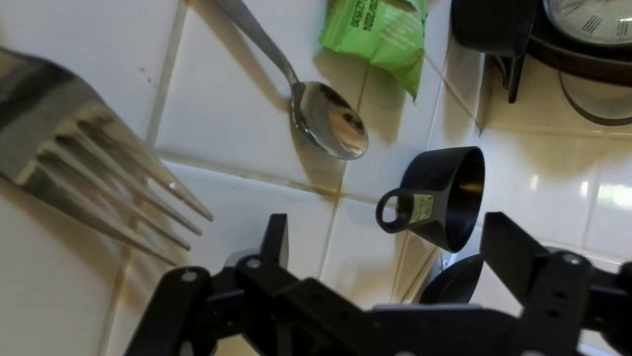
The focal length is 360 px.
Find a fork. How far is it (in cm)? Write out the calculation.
Location: (74, 157)
Endpoints: (49, 205), (119, 117)
Size in pixels = √((119 − 49)² + (205 − 117)²) = 112 px
True size ≈ 2.8 cm
Distance from the camera = focal length × true size / size in pixels = 360 × 2.8 / 112 = 9.0 cm
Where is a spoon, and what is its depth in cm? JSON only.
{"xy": [331, 121], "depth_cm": 16.4}
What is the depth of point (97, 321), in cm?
11.0
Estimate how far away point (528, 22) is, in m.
0.304
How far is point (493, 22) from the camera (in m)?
0.265
